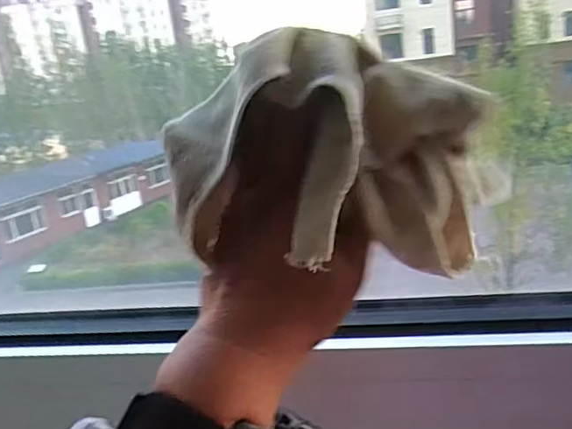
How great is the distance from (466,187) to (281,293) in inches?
4.35

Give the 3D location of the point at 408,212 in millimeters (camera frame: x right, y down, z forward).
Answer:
(61, -1, 273)

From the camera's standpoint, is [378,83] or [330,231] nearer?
[330,231]

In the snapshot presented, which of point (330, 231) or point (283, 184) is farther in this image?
point (283, 184)

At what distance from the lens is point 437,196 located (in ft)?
0.906

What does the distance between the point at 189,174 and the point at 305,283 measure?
0.257ft

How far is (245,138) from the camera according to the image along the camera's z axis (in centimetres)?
30.0

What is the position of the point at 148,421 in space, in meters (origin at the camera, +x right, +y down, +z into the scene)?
(-0.061, 0.092, 0.247)

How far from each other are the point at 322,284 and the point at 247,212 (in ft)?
0.182

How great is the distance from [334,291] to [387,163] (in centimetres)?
7.1

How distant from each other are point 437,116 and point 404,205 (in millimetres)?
47

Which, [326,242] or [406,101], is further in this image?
[406,101]

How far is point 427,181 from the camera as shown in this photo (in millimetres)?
272

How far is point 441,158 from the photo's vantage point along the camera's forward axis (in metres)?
0.273

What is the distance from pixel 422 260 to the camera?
0.907 ft

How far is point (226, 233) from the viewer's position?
11.74 inches

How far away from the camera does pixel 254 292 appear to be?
0.900 ft

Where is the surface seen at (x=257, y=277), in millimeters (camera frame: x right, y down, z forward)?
(-14, 31, 274)

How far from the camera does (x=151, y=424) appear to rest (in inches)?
9.67

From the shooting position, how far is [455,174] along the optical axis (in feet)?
0.916
